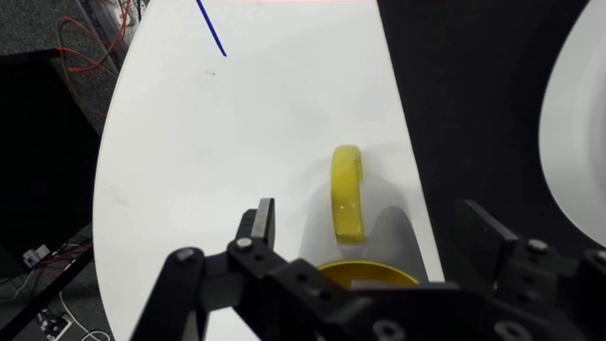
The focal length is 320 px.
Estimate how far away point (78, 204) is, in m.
0.966
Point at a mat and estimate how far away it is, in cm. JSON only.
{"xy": [473, 95], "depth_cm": 20.8}
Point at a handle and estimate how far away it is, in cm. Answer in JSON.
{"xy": [346, 194], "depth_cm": 16.5}
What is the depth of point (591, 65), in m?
0.172
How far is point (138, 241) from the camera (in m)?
0.318
